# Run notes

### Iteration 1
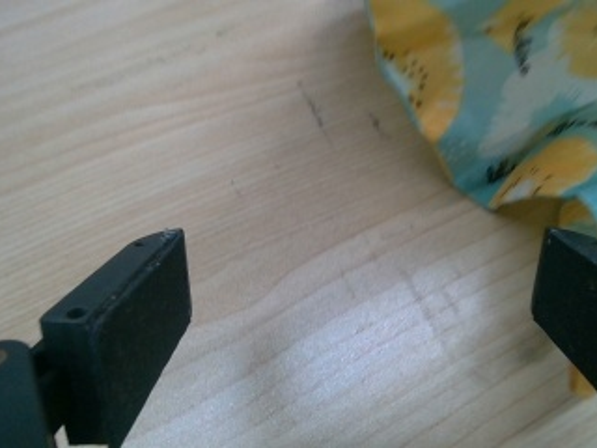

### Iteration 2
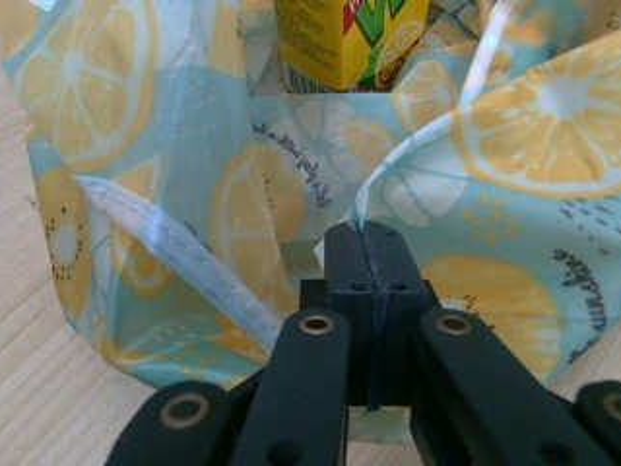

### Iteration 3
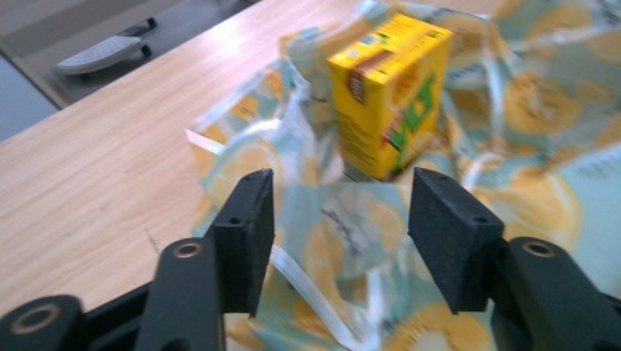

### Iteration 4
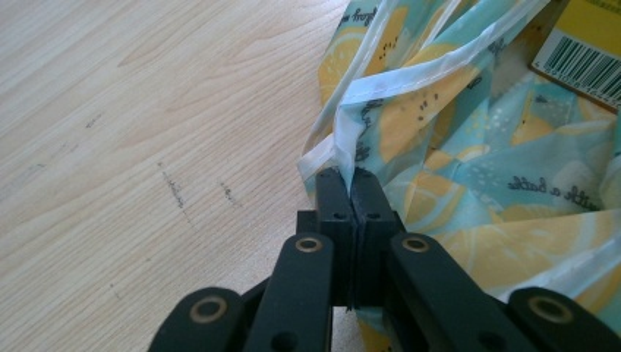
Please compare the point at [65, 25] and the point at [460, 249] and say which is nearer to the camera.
the point at [460, 249]
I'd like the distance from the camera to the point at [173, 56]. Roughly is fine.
18 centimetres
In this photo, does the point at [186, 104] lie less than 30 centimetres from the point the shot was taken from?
yep
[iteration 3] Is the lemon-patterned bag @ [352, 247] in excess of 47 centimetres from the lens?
nope
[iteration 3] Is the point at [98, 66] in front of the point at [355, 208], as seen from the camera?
nope
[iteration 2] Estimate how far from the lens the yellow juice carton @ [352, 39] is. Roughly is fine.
17 centimetres
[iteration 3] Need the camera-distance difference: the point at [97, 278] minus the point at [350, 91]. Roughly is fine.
6 centimetres
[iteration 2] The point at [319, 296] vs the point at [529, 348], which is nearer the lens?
the point at [319, 296]
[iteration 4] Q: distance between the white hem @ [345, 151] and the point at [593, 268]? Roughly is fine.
7 centimetres
